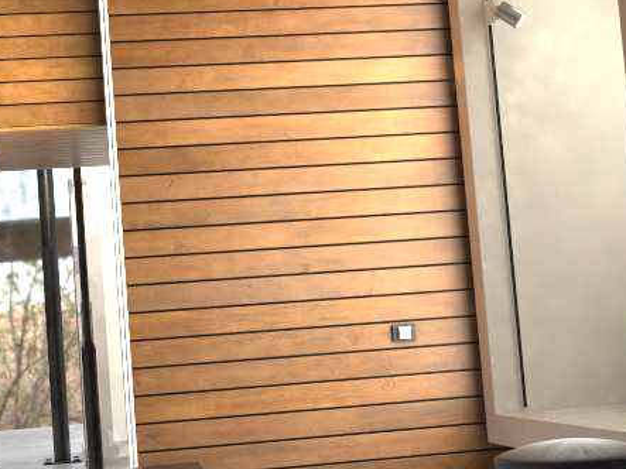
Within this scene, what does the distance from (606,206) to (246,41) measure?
1982 millimetres

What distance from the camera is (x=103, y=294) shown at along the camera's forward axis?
10065mm

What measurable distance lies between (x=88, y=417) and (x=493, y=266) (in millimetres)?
4123

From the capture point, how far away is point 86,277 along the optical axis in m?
9.32

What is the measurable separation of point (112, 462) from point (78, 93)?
3779mm

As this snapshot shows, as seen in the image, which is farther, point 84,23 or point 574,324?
point 84,23

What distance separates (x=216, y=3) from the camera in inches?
246

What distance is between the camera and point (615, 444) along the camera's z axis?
2.15 m

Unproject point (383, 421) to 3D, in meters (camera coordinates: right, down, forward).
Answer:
(0.35, 0.93, 6.21)

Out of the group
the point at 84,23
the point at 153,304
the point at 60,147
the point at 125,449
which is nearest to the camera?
the point at 153,304

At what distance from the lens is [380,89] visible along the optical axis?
6.37 metres

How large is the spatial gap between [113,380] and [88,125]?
335 centimetres

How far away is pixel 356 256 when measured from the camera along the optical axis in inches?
247

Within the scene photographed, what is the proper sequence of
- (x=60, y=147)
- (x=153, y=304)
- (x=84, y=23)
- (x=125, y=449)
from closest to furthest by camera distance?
(x=153, y=304) < (x=84, y=23) < (x=60, y=147) < (x=125, y=449)

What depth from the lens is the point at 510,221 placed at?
20.5 ft

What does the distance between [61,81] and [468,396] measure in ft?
9.72

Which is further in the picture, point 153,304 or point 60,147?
point 60,147

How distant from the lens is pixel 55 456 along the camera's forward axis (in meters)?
10.6

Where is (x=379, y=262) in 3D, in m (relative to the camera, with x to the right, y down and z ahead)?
(0.33, 0.14, 6.28)

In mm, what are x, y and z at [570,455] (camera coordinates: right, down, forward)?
(423, 365, 2091)

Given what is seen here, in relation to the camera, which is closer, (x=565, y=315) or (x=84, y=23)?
(x=565, y=315)

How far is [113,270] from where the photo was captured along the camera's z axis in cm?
1017

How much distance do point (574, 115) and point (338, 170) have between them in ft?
3.99
